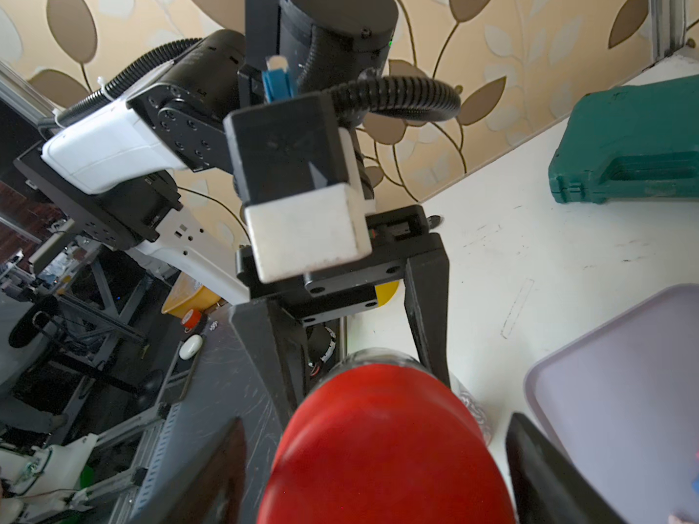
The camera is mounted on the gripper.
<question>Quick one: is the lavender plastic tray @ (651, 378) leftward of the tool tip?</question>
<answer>no</answer>
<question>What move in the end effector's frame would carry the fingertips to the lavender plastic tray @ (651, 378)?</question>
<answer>right 275 mm, then down 161 mm, then forward 174 mm</answer>
